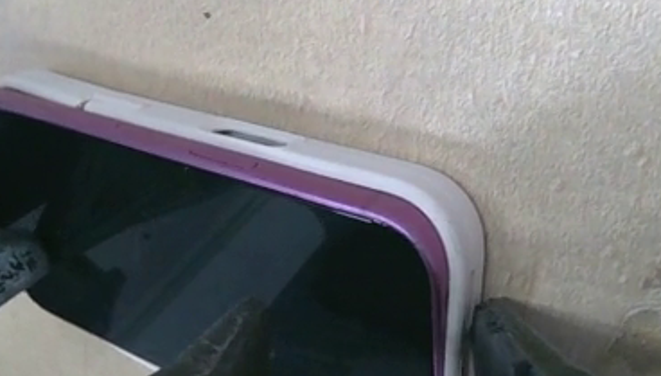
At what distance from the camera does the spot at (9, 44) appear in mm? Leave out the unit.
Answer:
231
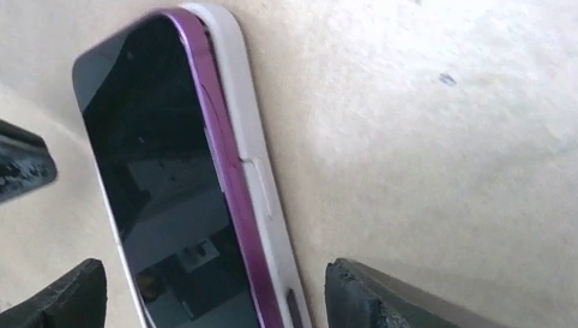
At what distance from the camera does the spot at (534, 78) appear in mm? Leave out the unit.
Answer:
116
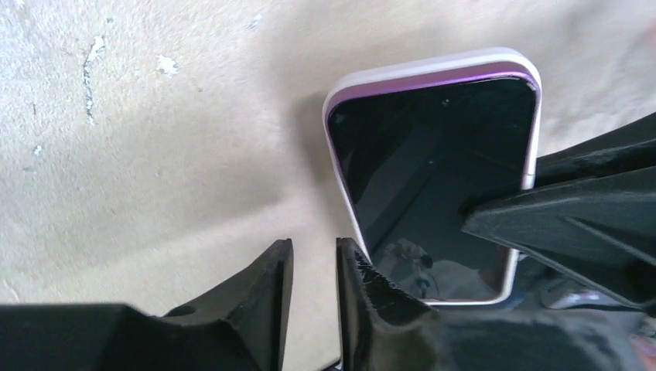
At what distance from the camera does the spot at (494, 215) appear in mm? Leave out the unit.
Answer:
136
